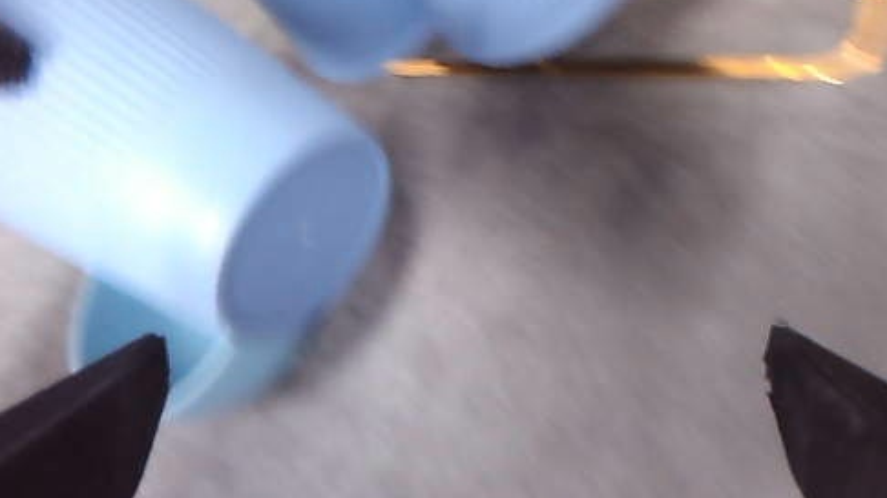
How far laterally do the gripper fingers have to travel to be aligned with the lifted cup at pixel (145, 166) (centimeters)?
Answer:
7.5 centimeters left
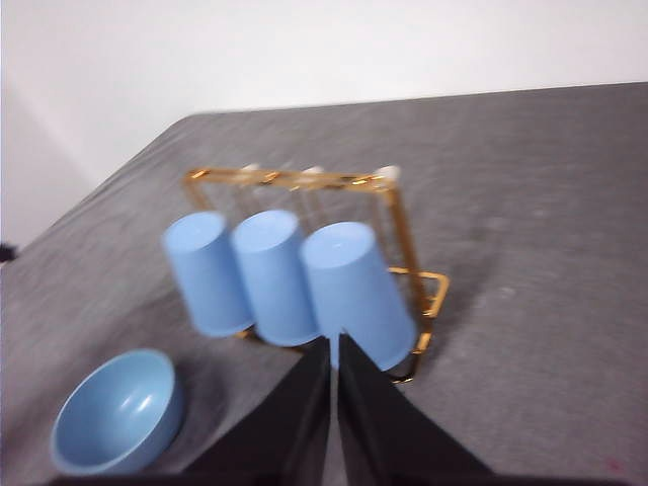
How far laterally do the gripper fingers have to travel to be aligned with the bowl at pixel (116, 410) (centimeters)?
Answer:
21.7 centimeters left
